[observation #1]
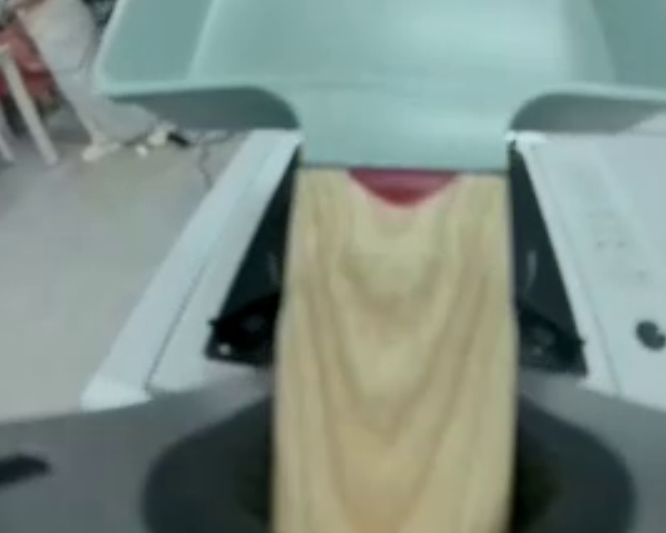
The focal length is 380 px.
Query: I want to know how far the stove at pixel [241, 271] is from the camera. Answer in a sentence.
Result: The depth of the stove at pixel [241, 271] is 25.1 cm.
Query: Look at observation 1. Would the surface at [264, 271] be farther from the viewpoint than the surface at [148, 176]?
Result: no
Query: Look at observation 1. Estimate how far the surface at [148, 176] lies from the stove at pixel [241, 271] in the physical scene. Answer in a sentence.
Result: Between the stove at pixel [241, 271] and the surface at [148, 176], the distance is 194.2 cm.
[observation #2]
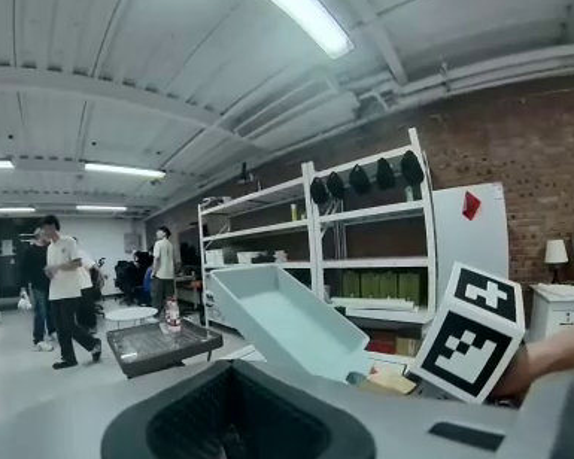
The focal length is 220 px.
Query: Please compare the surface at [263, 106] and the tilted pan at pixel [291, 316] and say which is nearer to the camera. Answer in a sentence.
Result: Depth-wise, of the surface at [263, 106] and the tilted pan at pixel [291, 316], the nearer is the tilted pan at pixel [291, 316].
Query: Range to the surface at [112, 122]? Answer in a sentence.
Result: The surface at [112, 122] is at a depth of 214.2 cm.
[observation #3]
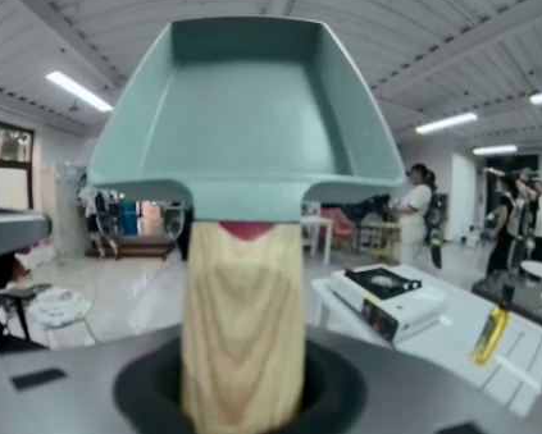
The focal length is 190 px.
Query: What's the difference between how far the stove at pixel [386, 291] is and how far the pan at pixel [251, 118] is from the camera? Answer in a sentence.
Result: Compared with the pan at pixel [251, 118], the stove at pixel [386, 291] is farther from the lens by 42.7 cm.
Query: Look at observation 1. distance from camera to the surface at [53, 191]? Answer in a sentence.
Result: The distance from the camera to the surface at [53, 191] comes out to 190.5 cm.
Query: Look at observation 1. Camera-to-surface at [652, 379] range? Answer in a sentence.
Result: Measured from the camera, the surface at [652, 379] is 16.9 cm away.
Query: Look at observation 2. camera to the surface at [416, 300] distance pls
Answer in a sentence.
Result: The camera is separated from the surface at [416, 300] by 177.8 cm.
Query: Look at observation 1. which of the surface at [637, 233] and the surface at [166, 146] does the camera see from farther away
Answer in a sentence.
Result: Out of the surface at [637, 233] and the surface at [166, 146], the one further from the camera is the surface at [166, 146].
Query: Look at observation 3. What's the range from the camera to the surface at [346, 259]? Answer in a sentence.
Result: Along the camera's viewing axis, the surface at [346, 259] is 347.1 cm out.
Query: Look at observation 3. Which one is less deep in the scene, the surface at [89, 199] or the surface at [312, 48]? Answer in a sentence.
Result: Weighing the surface at [89, 199] against the surface at [312, 48] for camera distance, the nearer is the surface at [312, 48].
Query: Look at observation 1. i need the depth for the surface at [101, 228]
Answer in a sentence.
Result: The depth of the surface at [101, 228] is 167.9 cm.
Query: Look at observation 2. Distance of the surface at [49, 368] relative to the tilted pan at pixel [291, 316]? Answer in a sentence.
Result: The real-world distance between the tilted pan at pixel [291, 316] and the surface at [49, 368] is approximately 300.6 cm.
